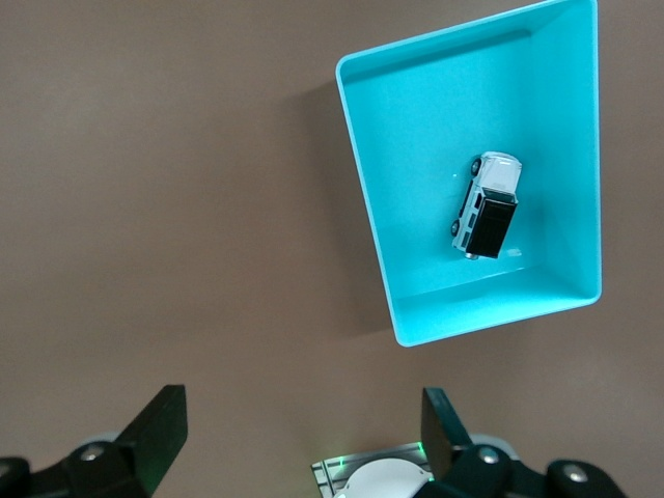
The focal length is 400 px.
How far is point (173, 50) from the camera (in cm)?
44.6
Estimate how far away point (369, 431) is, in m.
0.637
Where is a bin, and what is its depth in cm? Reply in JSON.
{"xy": [415, 156], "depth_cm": 49.7}
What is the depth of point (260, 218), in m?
0.515
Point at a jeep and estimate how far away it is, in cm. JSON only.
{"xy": [486, 205], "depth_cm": 46.6}
